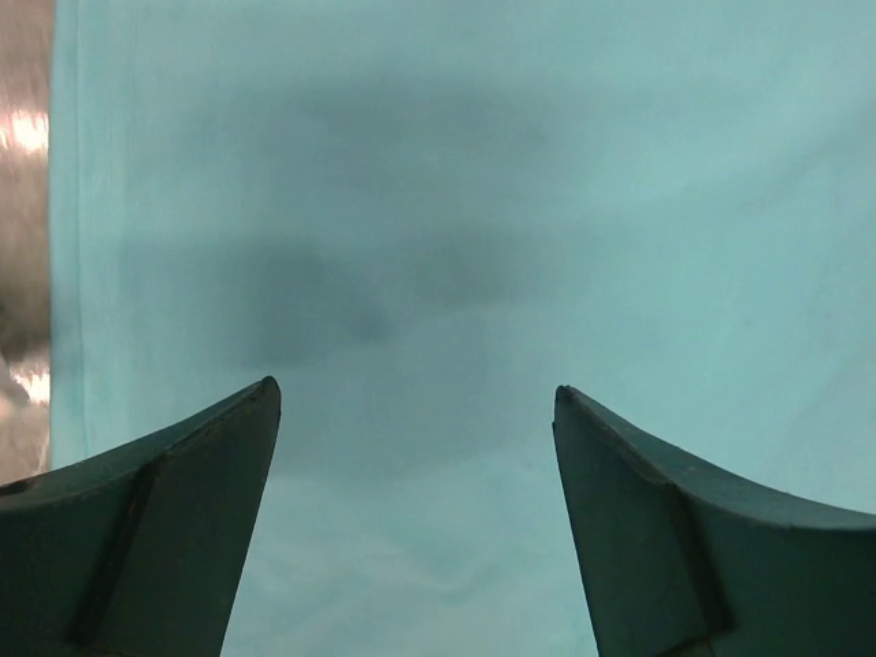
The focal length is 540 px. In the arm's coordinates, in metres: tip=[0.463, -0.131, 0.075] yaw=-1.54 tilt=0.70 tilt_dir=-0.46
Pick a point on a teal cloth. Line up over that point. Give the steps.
Teal cloth: pixel (430, 212)
Where the gripper would land: (363, 337)
Gap right in the picture ≈ 0.025 m
Gap up in the picture ≈ 0.046 m
Picture right, in the arm's axes = (cos(yaw), sin(yaw)) = (cos(-1.54), sin(-1.54)) = (0.031, -1.000)
Picture up, in the arm's axes = (-sin(yaw), cos(yaw)) = (1.000, 0.031)
Move = gap right × picture right + gap up × picture up = 0.025 × (0.031, -1.000) + 0.046 × (1.000, 0.031) = (0.047, -0.024) m
Target = tip + move = (0.463, -0.131) + (0.047, -0.024) = (0.510, -0.155) m
Length of the move = √(0.047² + (-0.024)²) = 0.053 m
Lined up before moving (within 0.02 m)? 0.053 ≥ 0.02, so no
